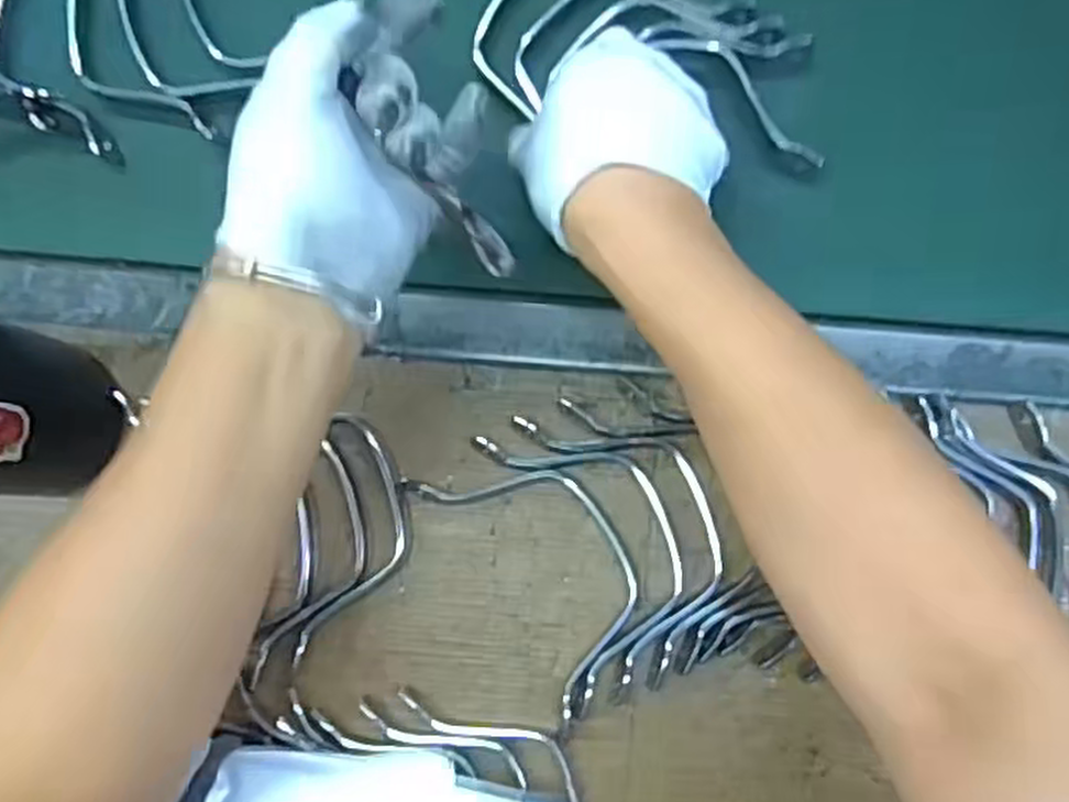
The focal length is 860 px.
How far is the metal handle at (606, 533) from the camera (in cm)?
42.1
